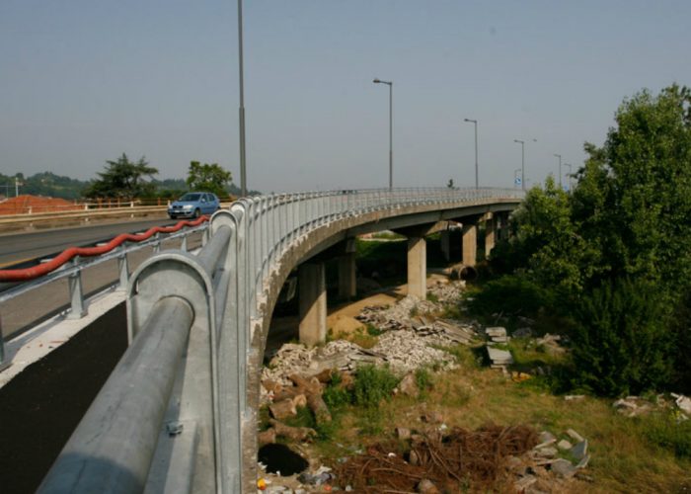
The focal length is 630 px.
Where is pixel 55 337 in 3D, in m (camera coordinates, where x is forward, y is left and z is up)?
(7.25, 3.33, -1.04)

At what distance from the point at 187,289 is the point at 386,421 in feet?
54.7

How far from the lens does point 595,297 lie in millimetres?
21984

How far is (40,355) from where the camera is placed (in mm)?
6371

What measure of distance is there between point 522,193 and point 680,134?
47.7 meters

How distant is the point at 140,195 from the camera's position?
6875 centimetres

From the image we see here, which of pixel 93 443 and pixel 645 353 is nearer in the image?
pixel 93 443

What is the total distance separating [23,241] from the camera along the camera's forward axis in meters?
23.2

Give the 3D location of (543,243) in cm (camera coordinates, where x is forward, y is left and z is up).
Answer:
(3266, -1027, 18)

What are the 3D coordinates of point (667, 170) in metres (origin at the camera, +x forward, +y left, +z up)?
(26.20, -13.41, 3.18)

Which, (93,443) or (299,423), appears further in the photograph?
(299,423)

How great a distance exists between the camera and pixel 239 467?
11.4 ft

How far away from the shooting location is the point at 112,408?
1.08 metres

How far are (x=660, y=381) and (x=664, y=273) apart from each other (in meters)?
7.30

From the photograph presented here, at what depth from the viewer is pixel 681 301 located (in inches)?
957

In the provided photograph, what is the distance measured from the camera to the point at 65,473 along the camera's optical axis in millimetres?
876

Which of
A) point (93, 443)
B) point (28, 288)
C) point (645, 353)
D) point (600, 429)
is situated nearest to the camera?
point (93, 443)

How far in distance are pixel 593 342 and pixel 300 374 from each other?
33.3 feet

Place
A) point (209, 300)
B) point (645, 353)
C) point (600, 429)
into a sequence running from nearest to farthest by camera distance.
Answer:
point (209, 300) < point (600, 429) < point (645, 353)

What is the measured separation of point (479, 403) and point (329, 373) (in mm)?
5189

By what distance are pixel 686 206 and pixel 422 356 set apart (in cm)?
1251

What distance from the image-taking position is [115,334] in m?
7.32

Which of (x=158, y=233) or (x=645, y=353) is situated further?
(x=645, y=353)
